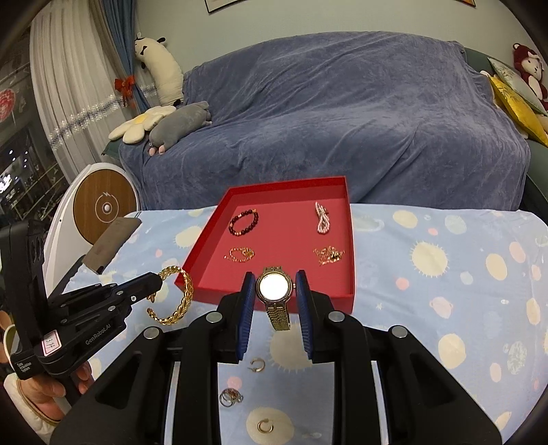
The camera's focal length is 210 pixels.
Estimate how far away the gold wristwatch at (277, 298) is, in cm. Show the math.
True size ~ 1.8 cm
Endpoints: (258, 298), (289, 298)
Apparent size = 289 - 258 = 31 px
Distance from the camera = focal length * true size / apparent size = 210 * 1.8 / 31 = 12.2 cm
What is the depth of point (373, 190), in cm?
72.0
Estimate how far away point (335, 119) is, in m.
0.76
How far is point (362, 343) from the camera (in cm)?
6.0
